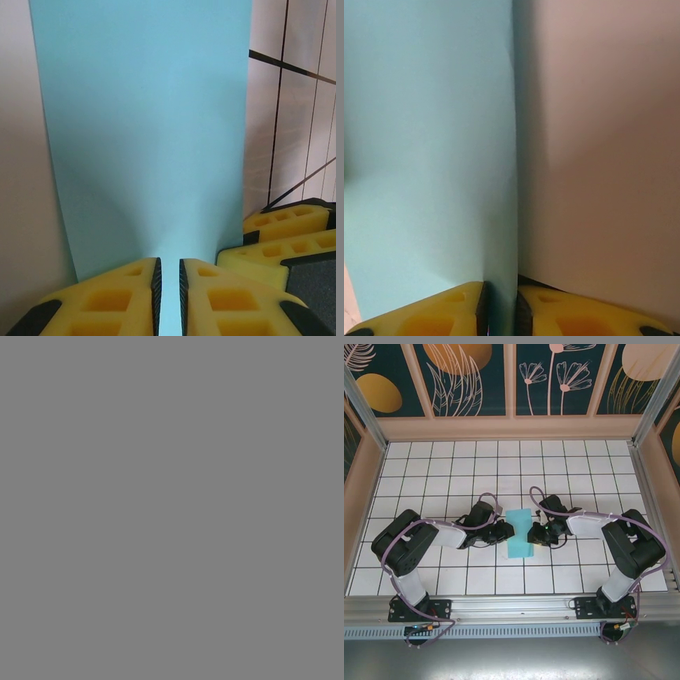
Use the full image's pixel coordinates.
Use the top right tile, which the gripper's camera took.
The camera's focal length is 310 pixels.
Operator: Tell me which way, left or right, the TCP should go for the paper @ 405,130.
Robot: left
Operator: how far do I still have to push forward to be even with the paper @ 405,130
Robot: 1.7 cm
